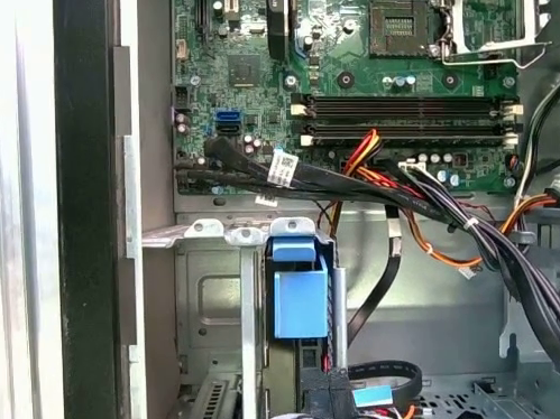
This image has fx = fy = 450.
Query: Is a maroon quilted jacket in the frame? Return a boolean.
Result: False
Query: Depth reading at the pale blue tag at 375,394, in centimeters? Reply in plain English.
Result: It's about 17.4 centimeters away.
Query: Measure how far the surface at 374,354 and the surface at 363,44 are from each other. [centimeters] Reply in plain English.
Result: It comes to 22.8 centimeters.
